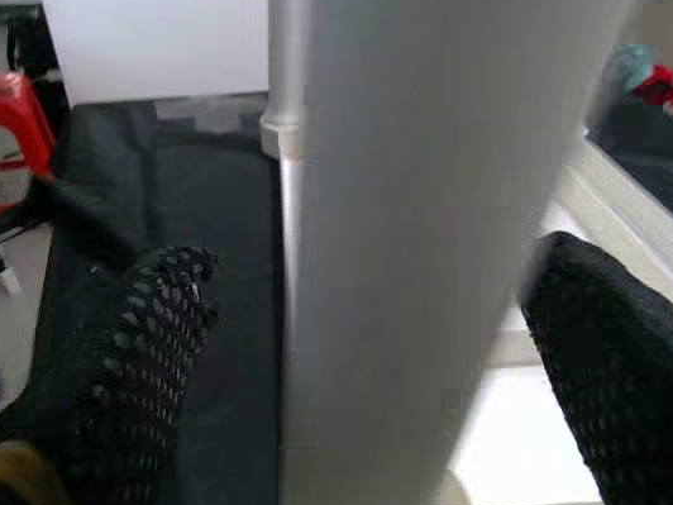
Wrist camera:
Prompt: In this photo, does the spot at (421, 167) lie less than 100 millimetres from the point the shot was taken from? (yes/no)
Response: yes

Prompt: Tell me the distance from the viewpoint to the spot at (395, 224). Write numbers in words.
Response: sixty-seven millimetres

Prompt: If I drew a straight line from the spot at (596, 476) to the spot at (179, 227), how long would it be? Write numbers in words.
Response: five hundred six millimetres

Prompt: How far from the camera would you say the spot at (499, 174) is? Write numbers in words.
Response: sixty-four millimetres

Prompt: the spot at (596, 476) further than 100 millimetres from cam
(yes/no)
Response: no

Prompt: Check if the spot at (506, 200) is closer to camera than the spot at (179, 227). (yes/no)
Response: yes

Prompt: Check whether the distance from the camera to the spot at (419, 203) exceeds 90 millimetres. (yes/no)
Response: no

